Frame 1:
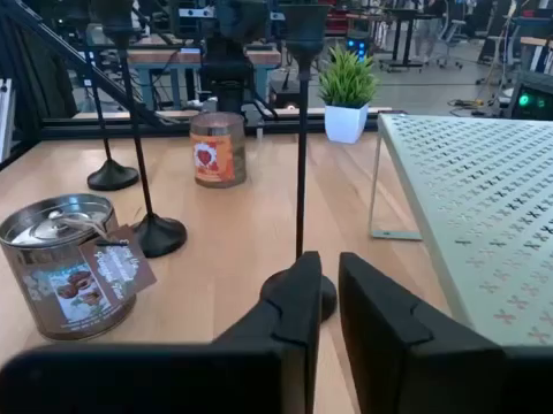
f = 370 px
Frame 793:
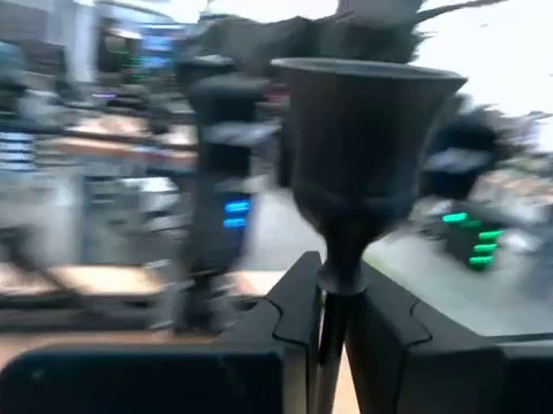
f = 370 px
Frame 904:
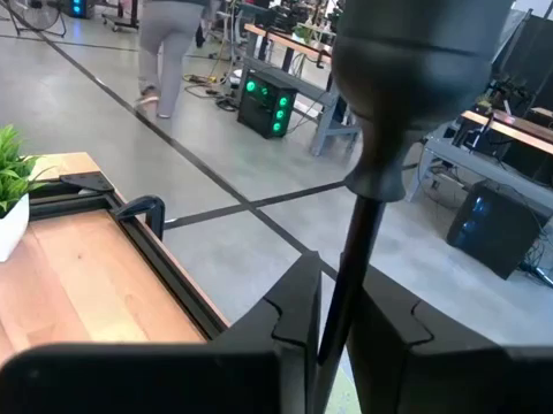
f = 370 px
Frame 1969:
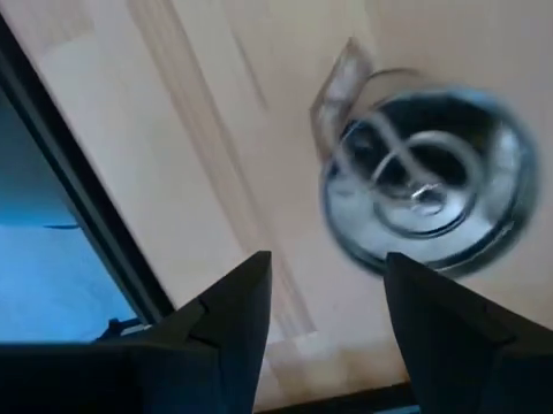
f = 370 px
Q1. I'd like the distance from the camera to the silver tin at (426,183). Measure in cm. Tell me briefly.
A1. About 21.0 cm.

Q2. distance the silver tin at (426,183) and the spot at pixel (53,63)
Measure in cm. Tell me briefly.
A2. ~22.7 cm

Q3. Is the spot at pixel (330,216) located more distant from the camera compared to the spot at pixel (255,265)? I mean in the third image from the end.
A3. no

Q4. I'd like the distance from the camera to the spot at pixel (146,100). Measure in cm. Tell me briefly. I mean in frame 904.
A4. Around 335.9 cm.

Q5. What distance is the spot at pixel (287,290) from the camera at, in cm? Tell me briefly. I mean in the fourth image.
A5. 25.9 cm or so.

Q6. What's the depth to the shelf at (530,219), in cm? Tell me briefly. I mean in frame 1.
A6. Maybe 18.7 cm.

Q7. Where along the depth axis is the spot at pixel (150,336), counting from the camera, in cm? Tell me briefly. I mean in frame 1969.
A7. The depth is 6.1 cm.

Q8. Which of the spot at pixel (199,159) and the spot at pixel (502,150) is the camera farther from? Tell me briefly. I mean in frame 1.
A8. The spot at pixel (199,159) sits farther back.

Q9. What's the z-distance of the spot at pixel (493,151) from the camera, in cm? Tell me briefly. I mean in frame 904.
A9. The spot at pixel (493,151) sits about 261.6 cm away.

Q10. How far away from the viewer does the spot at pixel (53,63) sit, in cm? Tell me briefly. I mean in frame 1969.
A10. Estimated at 22.3 cm.

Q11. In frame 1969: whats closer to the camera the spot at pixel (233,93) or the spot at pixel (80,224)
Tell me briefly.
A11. Looks like the spot at pixel (233,93).

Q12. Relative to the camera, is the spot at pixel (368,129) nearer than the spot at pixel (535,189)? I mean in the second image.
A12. yes

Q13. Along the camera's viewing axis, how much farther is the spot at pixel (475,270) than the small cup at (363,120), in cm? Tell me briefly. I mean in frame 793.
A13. The gap is 315.7 cm.

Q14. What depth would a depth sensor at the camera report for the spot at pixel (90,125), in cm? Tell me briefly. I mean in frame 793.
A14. That's 190.2 cm.

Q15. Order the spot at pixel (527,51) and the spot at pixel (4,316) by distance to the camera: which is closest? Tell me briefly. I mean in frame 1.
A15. It's the spot at pixel (4,316).

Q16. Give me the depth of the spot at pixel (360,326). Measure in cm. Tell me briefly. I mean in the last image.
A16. Around 26.2 cm.

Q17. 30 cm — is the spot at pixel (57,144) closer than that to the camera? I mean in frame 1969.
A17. yes

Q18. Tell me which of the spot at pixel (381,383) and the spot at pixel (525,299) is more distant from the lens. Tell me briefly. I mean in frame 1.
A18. The spot at pixel (525,299).

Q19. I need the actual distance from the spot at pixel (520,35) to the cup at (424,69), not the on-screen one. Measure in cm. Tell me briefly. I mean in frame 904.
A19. It comes to 404.6 cm.

